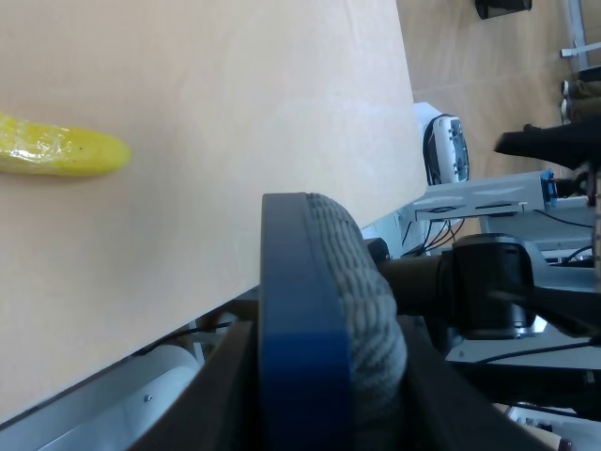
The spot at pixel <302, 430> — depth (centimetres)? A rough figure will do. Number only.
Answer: 9
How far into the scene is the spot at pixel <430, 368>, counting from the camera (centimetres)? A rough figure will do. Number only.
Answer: 9
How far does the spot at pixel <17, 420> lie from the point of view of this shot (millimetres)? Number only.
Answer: 436
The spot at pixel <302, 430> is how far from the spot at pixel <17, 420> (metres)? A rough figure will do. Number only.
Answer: 0.43
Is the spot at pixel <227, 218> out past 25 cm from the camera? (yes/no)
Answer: Yes
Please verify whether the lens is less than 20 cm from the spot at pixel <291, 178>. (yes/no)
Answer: No
